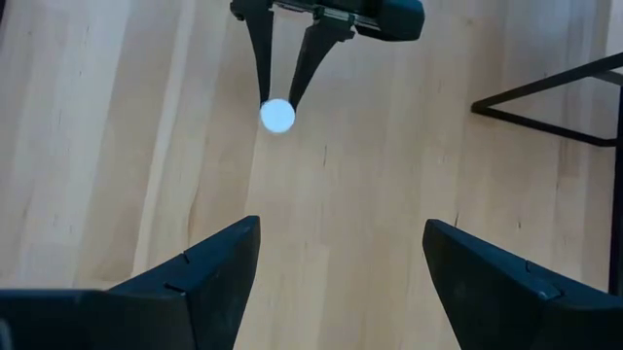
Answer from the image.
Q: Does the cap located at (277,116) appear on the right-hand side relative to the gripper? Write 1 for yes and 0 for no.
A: 0
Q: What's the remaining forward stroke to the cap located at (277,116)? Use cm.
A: Around 15.6cm
